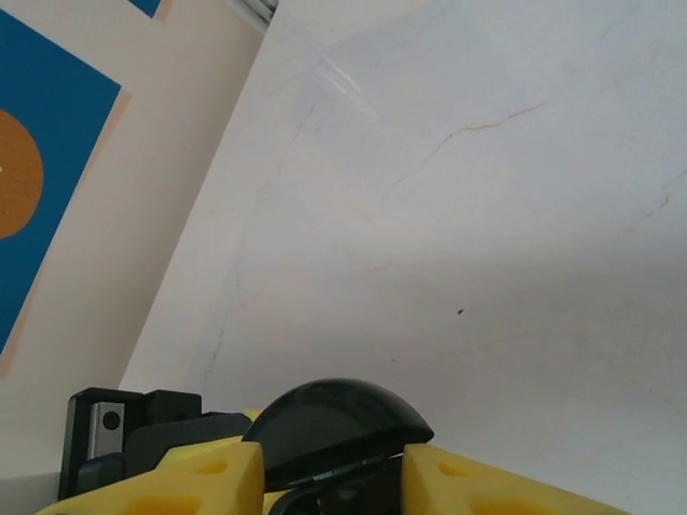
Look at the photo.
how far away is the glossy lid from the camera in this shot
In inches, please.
Roughly 4 in from the viewpoint.
